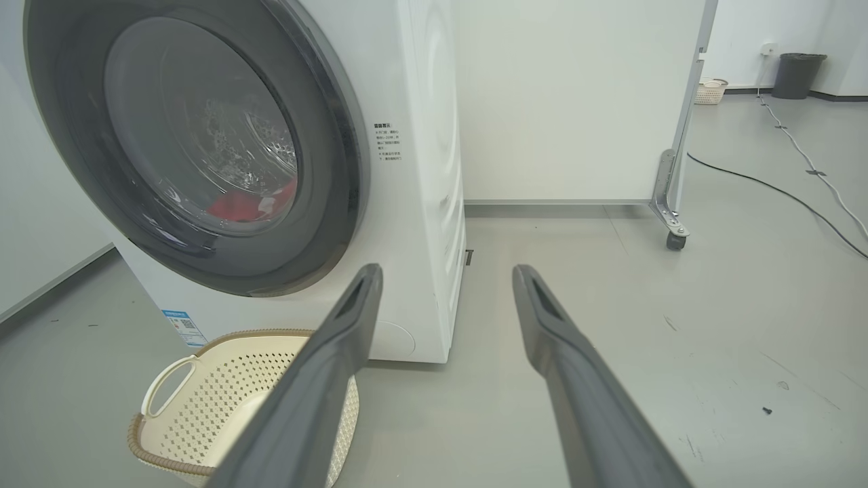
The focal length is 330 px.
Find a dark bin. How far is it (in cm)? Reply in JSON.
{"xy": [784, 89], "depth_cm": 211.2}
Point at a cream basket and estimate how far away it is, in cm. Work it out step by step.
Pixel: (182, 436)
Opposite edges: (154, 466), (252, 330)
Size in the image = sqrt((252 - 154)^2 + (466 - 330)^2) = 168 px
True size ≈ 23.5 cm
Distance from the camera = focal length * true size / size in the image = 330 * 23.5 / 168 = 46.2 cm
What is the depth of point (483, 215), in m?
1.192
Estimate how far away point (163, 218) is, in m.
0.506
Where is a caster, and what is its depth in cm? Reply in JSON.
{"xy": [676, 241], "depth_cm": 88.0}
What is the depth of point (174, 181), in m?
0.521
